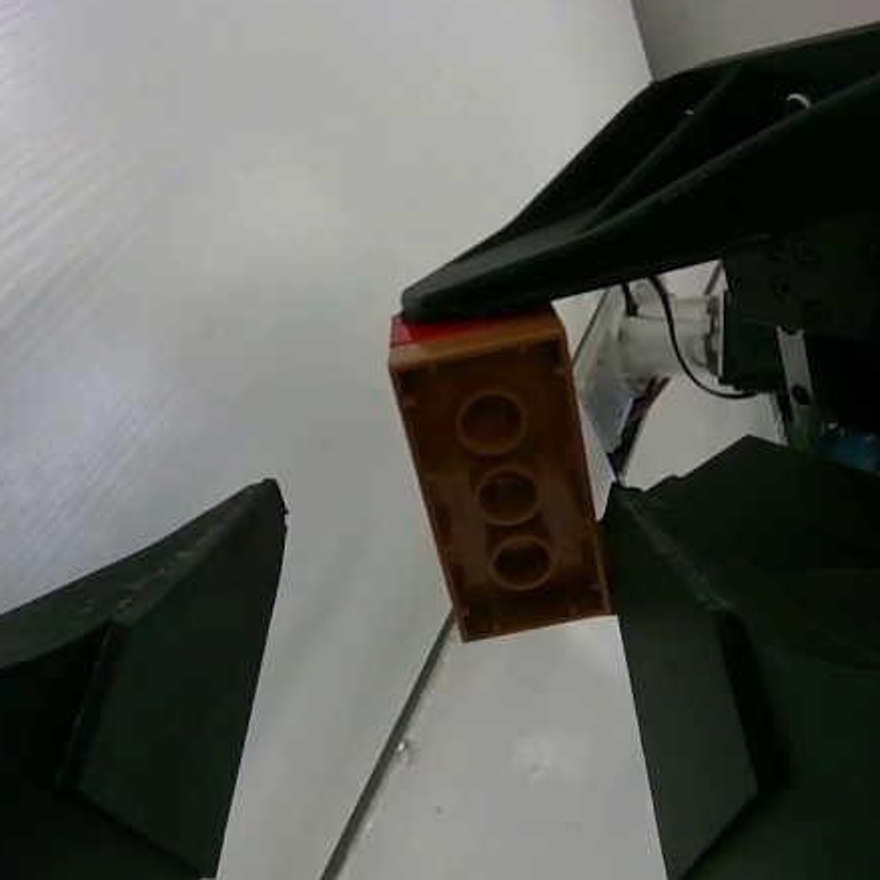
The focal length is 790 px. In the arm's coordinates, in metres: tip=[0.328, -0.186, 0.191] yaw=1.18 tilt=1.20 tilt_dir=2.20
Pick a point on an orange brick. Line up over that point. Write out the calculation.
Orange brick: pixel (502, 478)
Where the gripper would land: (441, 503)
Error right in the picture ≈ 0.009 m
Error up in the picture ≈ 0.004 m
Picture right, in the arm's axes = (cos(yaw), sin(yaw)) = (cos(1.18), sin(1.18)) = (0.381, 0.925)
Picture up, in the arm's axes = (-sin(yaw), cos(yaw)) = (-0.925, 0.381)
Move = error right · picture right + error up · picture up = 0.009 · (0.381, 0.925) + 0.004 · (-0.925, 0.381) = (0.000, 0.010) m
Goal = tip + move = (0.328, -0.186) + (0.000, 0.010) = (0.328, -0.176) m
Distance to move = √(0.000² + 0.010²) = 0.010 m
Lined up before the move (within 0.02 m)? 0.010 < 0.02, so yes
